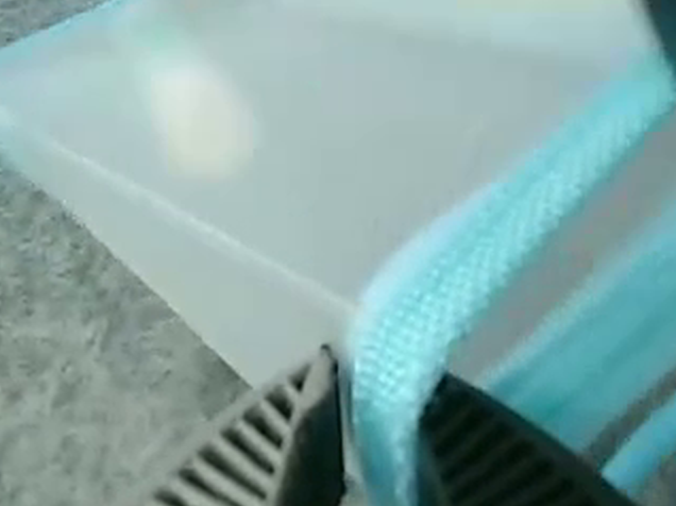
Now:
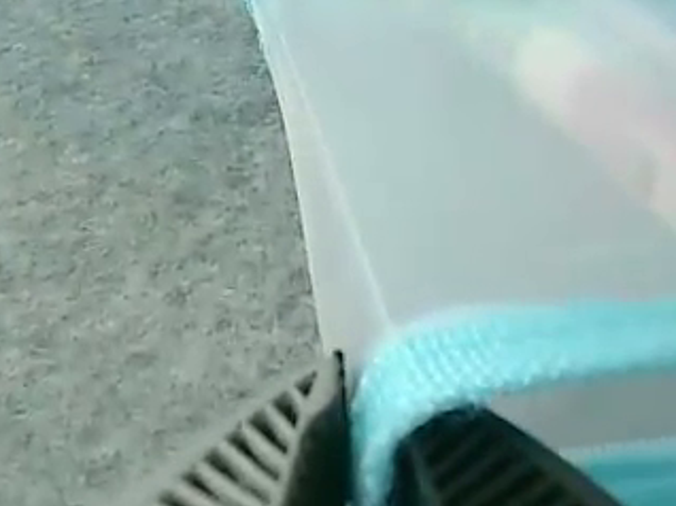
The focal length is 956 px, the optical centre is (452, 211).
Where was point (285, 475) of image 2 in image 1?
on the gripper
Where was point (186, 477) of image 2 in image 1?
on the gripper
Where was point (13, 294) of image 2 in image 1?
out of view
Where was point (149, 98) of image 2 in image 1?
out of view
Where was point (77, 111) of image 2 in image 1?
out of view
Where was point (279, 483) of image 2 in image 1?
on the gripper
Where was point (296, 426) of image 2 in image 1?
on the gripper
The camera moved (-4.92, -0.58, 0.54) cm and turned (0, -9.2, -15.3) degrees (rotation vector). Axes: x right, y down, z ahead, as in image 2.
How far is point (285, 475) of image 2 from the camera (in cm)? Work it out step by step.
Match in image 1: it moves with the camera, so can't triangulate
Depth ≈ 9.7 cm
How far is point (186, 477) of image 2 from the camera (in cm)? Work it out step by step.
Match in image 1: it moves with the camera, so can't triangulate
Depth ≈ 9.6 cm
